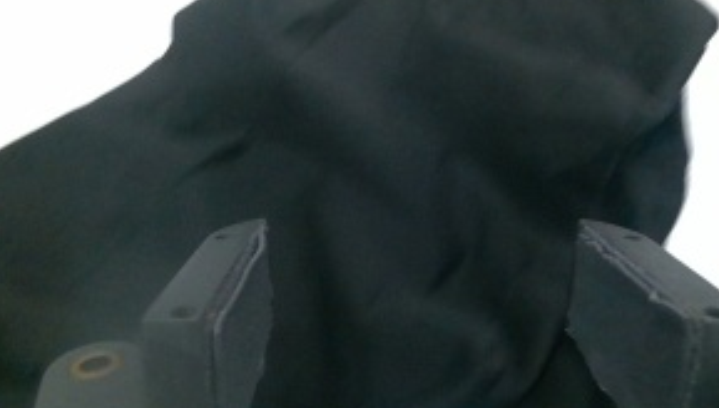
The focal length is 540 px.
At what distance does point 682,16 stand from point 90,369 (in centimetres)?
26.1

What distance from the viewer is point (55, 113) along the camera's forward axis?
215mm

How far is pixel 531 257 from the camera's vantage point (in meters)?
0.161

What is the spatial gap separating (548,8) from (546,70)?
0.044 m

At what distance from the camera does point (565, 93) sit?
0.627 feet

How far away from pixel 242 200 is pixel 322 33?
83 mm

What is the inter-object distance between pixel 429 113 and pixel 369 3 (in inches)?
2.66

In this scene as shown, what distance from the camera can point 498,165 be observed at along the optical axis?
180 mm

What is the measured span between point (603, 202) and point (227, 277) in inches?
5.46

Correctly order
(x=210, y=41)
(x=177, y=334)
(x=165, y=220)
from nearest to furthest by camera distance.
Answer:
(x=177, y=334)
(x=165, y=220)
(x=210, y=41)

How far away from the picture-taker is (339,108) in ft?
0.628

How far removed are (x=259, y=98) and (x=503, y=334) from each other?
123 millimetres

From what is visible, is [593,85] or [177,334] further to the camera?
[593,85]

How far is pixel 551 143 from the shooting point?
0.592ft

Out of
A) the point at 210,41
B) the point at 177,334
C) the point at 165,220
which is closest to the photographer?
the point at 177,334

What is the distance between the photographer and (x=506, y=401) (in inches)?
5.06

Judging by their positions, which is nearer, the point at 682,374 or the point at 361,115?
the point at 682,374

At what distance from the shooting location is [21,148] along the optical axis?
200 millimetres

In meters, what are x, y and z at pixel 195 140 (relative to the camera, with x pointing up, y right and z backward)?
(0.023, -0.059, -0.198)

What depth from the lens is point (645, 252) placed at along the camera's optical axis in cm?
8.4

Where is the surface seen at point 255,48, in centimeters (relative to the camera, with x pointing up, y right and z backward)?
(6.1, -4.1, -21.7)

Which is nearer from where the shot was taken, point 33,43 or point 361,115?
point 361,115

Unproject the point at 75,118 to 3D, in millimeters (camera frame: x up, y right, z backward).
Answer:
(32, -107, -207)
